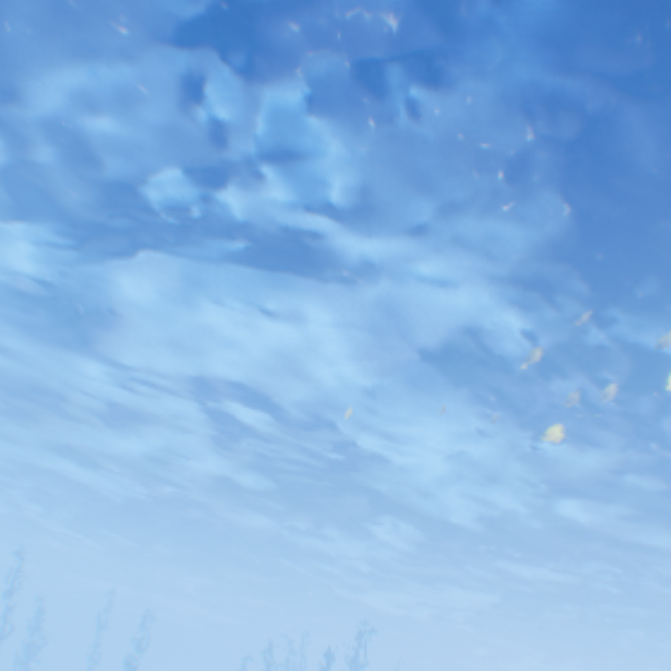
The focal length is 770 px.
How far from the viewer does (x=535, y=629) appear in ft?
150

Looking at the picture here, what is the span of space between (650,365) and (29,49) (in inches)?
522

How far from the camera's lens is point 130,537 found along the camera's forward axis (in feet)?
153

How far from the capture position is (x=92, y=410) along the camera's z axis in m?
27.4

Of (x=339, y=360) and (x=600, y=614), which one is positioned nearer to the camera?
(x=339, y=360)

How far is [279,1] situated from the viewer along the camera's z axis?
11.1 m

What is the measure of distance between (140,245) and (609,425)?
1232 centimetres

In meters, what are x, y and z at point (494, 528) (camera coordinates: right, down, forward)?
(6.34, 7.77, 29.28)

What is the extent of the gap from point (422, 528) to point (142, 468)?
12.2 metres

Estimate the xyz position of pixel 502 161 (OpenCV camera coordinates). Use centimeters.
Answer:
(267, -264, 1259)

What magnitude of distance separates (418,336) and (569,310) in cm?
366

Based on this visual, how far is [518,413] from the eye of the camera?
65.9ft

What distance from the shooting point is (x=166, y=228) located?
1641 centimetres

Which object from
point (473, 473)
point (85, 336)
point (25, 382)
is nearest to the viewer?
point (85, 336)

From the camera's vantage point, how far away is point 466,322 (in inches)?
663

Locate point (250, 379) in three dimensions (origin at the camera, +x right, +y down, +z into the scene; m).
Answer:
(-2.39, 1.43, 22.04)

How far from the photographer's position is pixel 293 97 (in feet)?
41.0

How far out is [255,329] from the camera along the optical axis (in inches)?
761

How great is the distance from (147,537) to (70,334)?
1061 inches

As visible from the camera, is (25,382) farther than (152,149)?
Yes

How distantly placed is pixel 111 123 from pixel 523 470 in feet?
51.5

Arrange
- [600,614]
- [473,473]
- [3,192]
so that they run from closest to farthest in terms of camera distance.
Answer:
[3,192] < [473,473] < [600,614]

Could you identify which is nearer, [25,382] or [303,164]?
[303,164]
